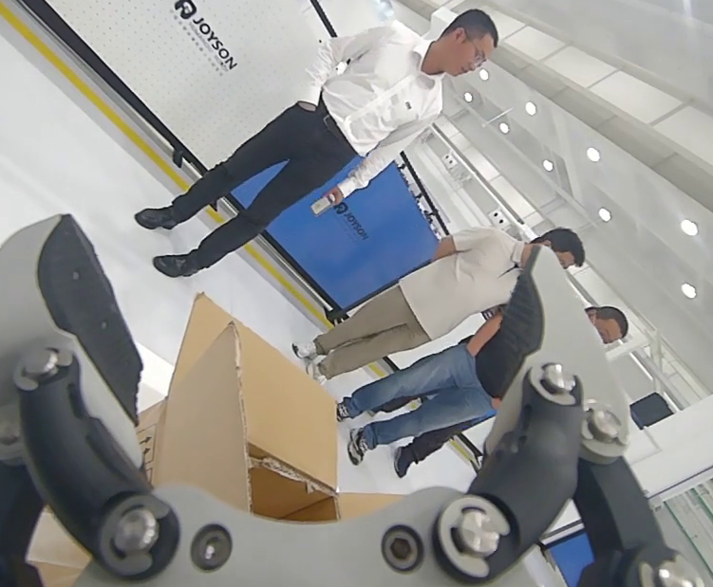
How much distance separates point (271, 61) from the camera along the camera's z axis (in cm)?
225.0

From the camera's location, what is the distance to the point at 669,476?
16.911ft

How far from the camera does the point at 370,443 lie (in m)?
2.946

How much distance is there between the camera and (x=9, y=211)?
1268 mm

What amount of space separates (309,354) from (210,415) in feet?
8.208

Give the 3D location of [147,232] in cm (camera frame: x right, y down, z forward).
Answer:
(-93.7, -26.6, 193.9)

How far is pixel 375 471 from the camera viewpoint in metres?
2.976

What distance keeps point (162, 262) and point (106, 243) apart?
0.278m

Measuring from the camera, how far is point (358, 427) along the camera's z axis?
3016 mm

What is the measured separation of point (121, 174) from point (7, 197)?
0.723 m

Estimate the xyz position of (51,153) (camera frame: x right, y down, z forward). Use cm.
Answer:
(-118.3, -53.5, 157.4)

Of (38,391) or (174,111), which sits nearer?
(38,391)

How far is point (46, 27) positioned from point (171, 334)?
1.715m

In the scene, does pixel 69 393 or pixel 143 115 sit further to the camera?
pixel 143 115

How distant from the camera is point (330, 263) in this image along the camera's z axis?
328.4 centimetres

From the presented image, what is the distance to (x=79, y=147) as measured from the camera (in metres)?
1.747

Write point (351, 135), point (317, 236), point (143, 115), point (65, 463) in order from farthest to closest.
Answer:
point (317, 236) → point (143, 115) → point (351, 135) → point (65, 463)

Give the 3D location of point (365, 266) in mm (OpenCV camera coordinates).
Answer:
(73, -198, 3372)

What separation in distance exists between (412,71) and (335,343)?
5.067 ft

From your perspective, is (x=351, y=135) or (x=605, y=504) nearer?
(x=605, y=504)

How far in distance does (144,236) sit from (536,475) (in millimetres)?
2077

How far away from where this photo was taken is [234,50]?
7.090 ft

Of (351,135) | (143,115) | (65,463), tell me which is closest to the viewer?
(65,463)
